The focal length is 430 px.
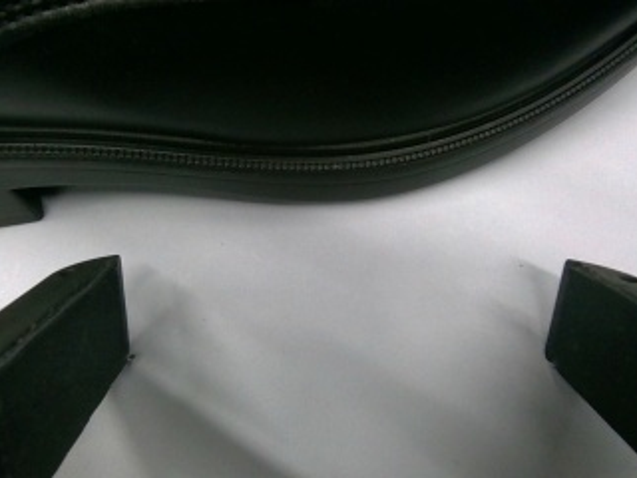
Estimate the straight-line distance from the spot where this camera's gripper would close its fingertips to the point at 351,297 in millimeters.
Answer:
27

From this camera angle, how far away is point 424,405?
0.124 meters

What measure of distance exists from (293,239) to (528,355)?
0.077 m

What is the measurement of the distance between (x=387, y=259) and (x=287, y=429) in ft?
0.194

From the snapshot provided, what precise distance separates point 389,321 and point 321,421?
1.38 inches

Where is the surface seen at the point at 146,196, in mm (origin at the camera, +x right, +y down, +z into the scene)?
(-60, -15, 146)

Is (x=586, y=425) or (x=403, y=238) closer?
(x=586, y=425)

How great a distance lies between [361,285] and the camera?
13.7cm

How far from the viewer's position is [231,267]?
13.8 cm

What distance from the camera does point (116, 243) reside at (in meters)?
0.139

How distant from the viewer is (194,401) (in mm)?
121

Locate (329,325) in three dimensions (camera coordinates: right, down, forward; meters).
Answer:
(0.003, 0.026, 0.132)

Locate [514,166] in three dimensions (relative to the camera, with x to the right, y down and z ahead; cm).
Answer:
(6.9, -2.6, 15.6)

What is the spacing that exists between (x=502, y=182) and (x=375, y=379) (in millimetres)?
81

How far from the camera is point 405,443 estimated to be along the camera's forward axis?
4.75 inches

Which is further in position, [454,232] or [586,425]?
[454,232]

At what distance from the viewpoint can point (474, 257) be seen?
0.468ft

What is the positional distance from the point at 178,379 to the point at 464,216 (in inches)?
4.12

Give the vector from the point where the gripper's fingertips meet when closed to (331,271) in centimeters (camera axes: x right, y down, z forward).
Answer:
(0.2, 0.4, 2.6)

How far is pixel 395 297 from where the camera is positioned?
0.446 ft

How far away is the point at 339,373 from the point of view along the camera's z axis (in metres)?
0.126
